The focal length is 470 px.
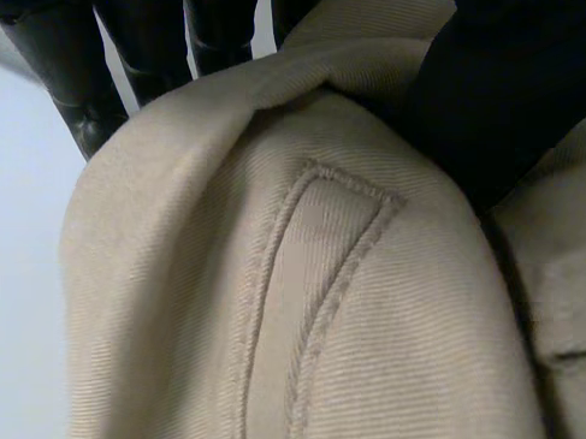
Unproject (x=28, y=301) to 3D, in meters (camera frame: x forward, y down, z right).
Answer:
(0.539, 0.096, -0.309)

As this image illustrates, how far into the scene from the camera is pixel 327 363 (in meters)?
0.069

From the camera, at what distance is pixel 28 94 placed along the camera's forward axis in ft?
1.924

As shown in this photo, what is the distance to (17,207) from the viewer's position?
549 millimetres

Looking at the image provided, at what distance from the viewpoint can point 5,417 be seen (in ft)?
1.725

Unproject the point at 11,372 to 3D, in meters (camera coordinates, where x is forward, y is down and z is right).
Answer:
(0.531, 0.178, -0.328)

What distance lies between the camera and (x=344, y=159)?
7.8 cm

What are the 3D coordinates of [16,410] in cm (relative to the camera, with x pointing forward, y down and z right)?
(52.7, 22.2, -32.2)

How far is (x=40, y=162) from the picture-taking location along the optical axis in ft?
1.837

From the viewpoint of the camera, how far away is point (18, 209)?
21.58 inches

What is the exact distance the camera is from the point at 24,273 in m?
0.541

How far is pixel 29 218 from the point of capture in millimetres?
548
